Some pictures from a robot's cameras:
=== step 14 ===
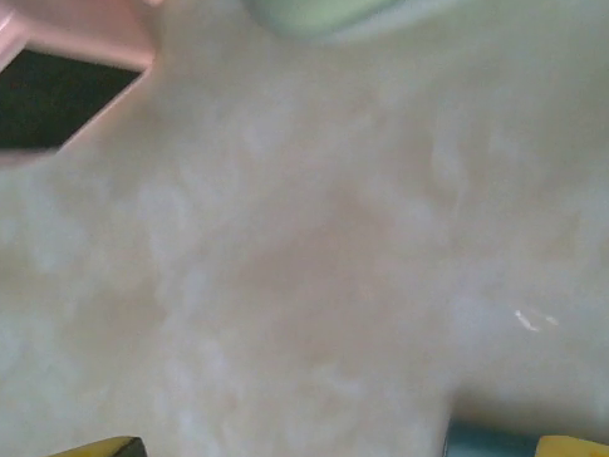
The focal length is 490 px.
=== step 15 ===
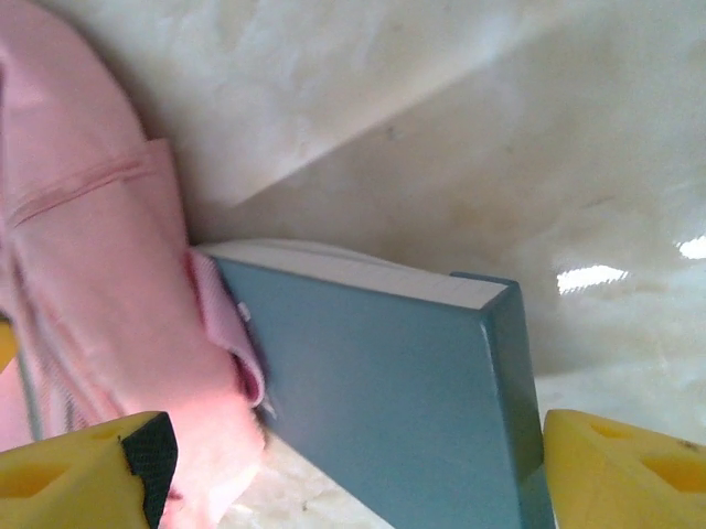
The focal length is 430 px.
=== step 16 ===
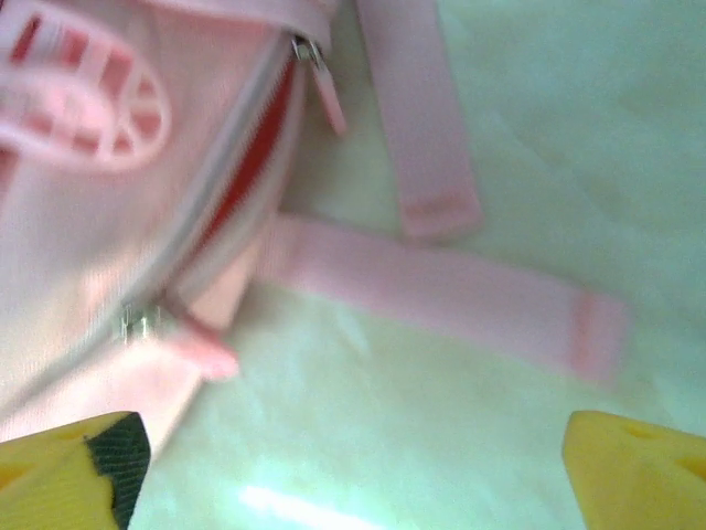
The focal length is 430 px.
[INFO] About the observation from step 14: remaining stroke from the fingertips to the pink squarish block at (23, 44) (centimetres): 4.5
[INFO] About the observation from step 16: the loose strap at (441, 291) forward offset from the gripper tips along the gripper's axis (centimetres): 5.5
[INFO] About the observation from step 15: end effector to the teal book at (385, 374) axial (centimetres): 1.7
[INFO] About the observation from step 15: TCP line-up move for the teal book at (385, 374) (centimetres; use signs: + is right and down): (0.7, 0.0)
